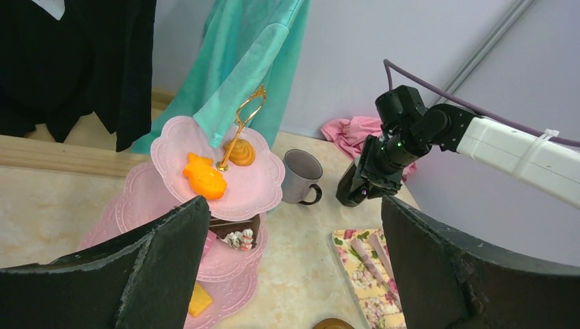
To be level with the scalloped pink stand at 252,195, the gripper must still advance 108mm.
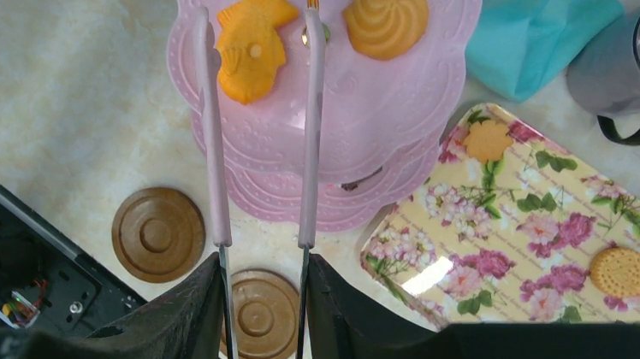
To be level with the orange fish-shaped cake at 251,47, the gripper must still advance 101mm.
